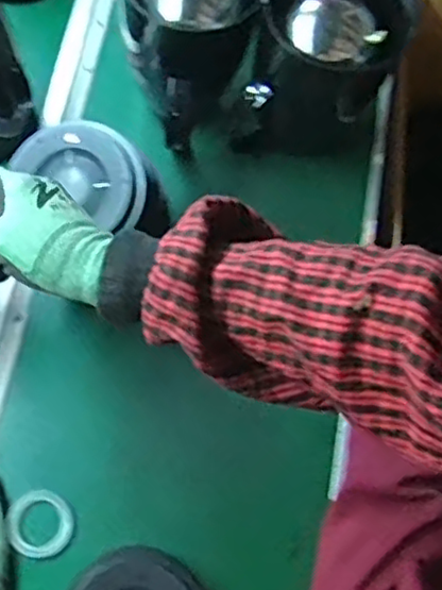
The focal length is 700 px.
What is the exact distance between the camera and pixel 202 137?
0.743 meters

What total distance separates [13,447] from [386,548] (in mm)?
337

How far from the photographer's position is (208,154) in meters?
0.752

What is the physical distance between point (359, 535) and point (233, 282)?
0.286 meters

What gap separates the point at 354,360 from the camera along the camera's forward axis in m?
0.390

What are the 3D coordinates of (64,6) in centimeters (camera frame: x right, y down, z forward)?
(-19.0, -34.3, 83.6)

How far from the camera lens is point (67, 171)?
0.584 m

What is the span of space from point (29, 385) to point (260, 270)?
335 millimetres

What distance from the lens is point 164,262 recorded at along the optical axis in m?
0.406

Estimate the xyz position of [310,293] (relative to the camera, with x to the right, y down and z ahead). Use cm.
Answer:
(4.8, 0.0, 39.7)

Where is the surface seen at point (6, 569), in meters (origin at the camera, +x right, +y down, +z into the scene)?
(-0.187, 0.240, 0.580)

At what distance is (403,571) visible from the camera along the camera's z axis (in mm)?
556

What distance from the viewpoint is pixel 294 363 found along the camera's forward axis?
411 millimetres

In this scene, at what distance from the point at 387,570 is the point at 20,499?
0.317m

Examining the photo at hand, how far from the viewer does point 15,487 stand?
617 mm

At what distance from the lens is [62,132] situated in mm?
587

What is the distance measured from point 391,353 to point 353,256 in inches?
2.32
